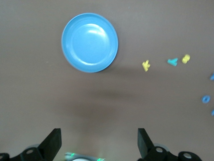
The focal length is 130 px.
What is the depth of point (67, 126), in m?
0.58
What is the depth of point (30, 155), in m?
0.10
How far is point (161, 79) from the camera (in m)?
0.48
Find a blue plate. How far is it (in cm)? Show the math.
Pixel: (90, 42)
Edges: (89, 13), (89, 72)
Size in the image = 72 - 13 = 59 px
Real size: about 19.9 cm
Depth = focal length * real size / size in the image = 130 * 19.9 / 59 = 43.8 cm
